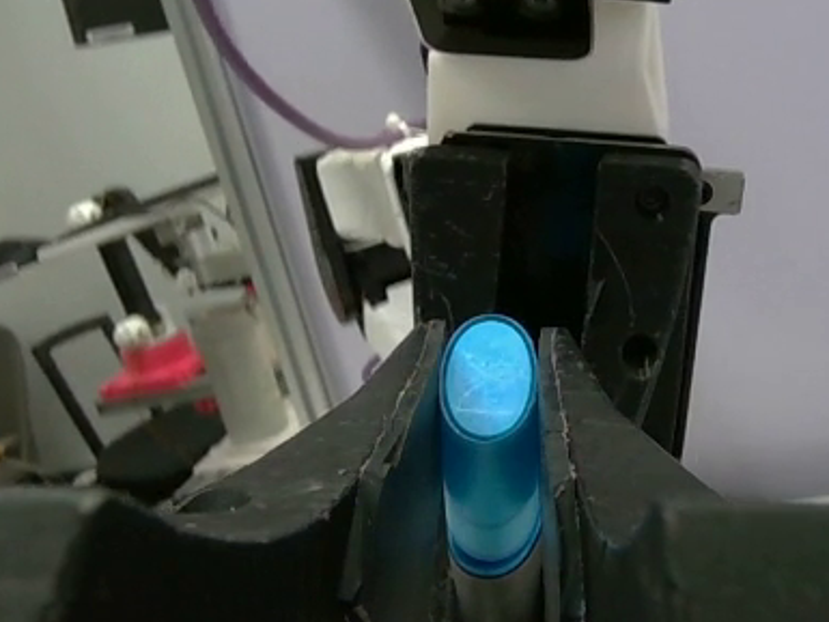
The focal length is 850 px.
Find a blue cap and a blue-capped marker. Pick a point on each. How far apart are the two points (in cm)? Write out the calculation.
Blue cap: pixel (489, 446), depth ~ 11.9 cm
Blue-capped marker: pixel (489, 399), depth ~ 12.3 cm
Offset in the image plane ~ 0.6 cm
Depth offset = 12.3 - 11.9 = 0.4 cm
Distance = sqrt(offset in the image plane**2 + depth offset**2) = sqrt(0.6**2 + 0.4**2) = 0.7 cm
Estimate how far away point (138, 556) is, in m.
0.037
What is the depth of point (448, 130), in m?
0.201
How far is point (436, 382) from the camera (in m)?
0.118
